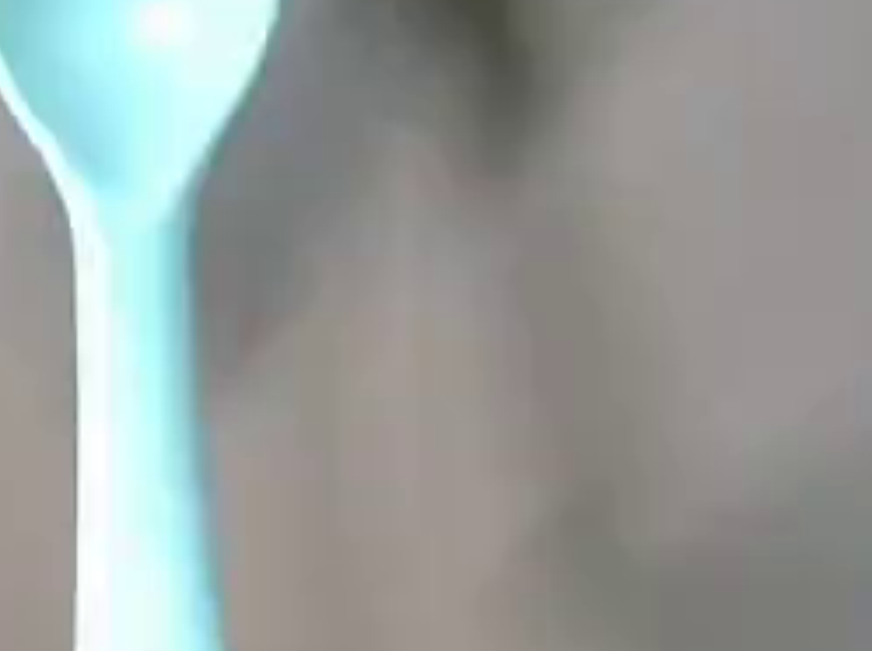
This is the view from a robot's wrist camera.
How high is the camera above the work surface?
15.9cm
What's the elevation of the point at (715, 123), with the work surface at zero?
0.0cm
